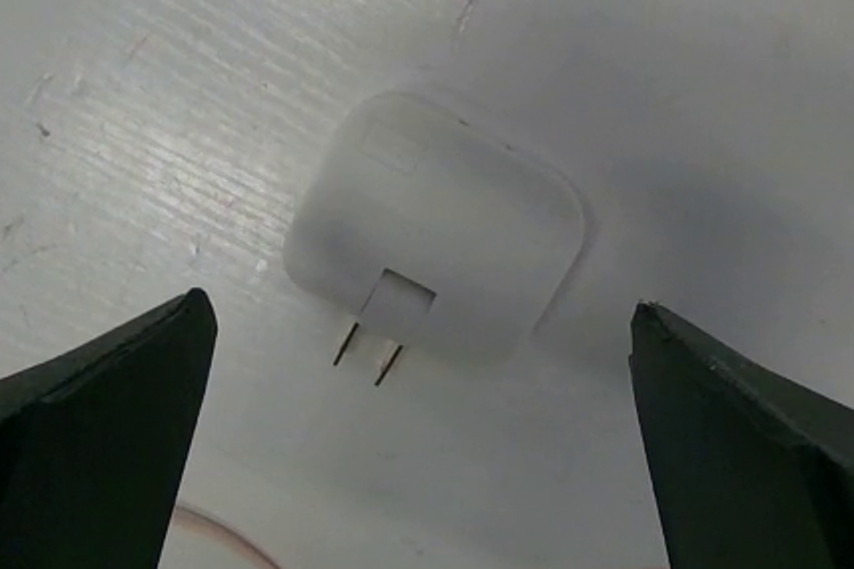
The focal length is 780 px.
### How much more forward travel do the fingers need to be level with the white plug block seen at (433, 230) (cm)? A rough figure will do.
4 cm from the fingertips.

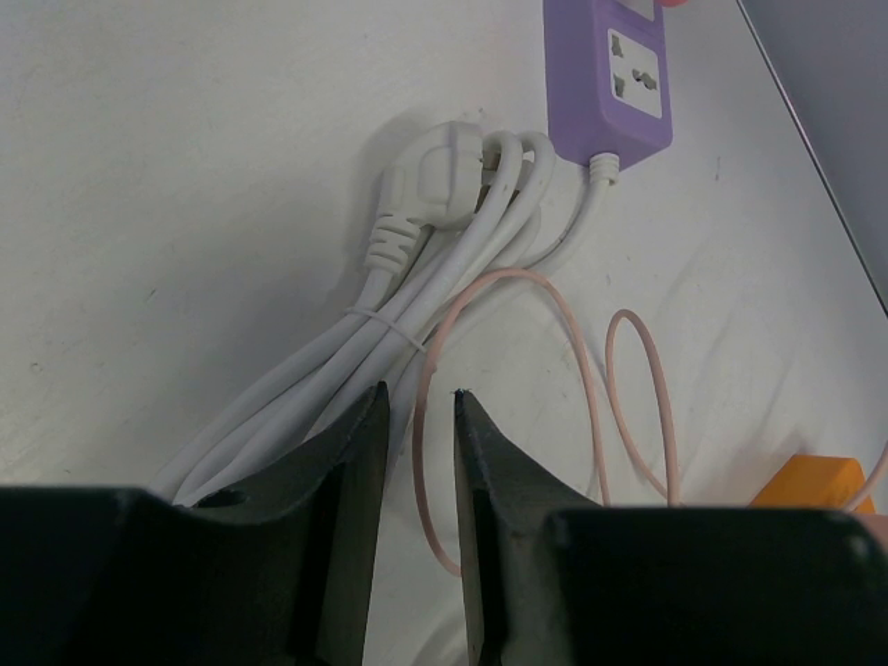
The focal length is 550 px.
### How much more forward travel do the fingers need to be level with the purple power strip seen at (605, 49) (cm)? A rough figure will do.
16 cm from the fingertips.

